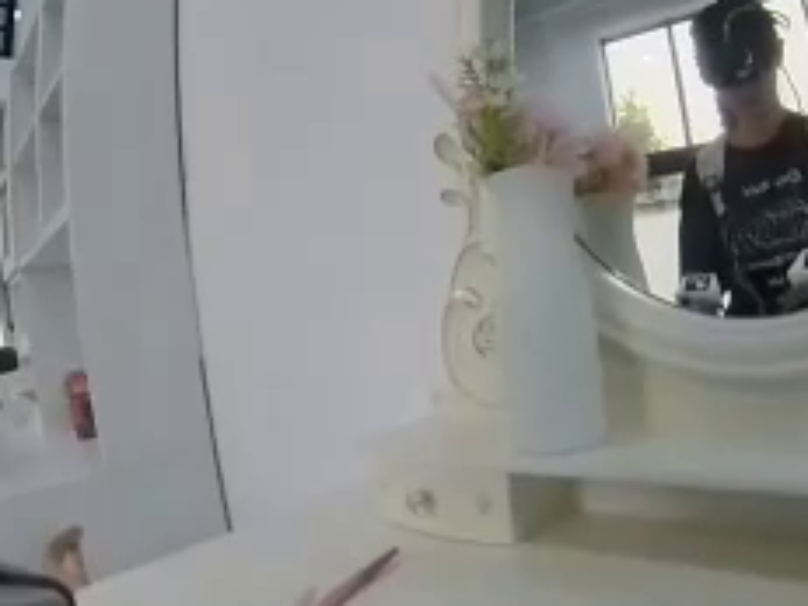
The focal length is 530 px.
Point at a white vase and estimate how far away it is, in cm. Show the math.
Pixel: (550, 341)
Opposite edges: (531, 165), (557, 448)
Size in pixels = √((557 − 531)² + (448 − 165)²) = 284 px
True size ≈ 23.4 cm
Distance = focal length × true size ÷ size in pixels = 530 × 23.4 ÷ 284 = 43.7 cm
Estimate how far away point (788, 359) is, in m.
0.388
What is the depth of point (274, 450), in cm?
92.9
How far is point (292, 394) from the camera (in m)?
0.856
